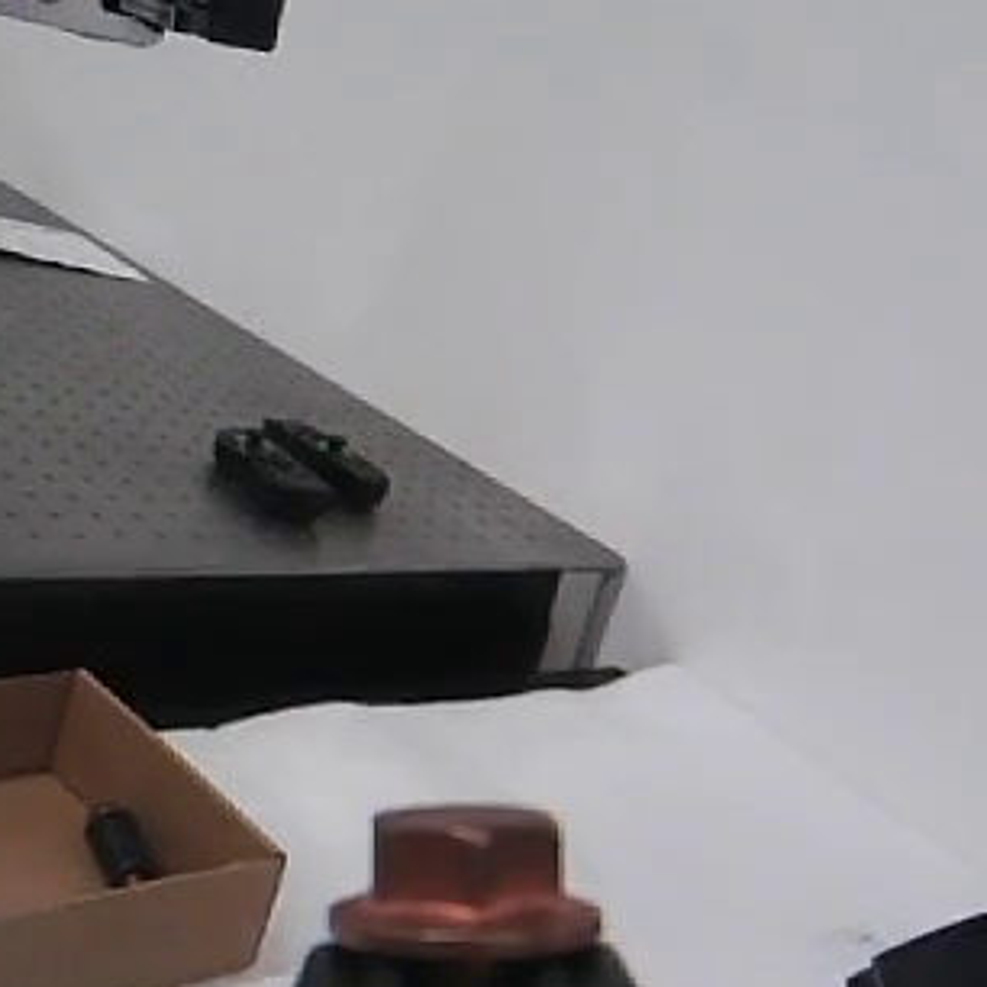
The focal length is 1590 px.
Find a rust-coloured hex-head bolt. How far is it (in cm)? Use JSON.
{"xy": [469, 878], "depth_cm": 10.6}
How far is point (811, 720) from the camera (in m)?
0.953
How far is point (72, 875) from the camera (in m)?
0.612
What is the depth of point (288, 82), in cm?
124.6
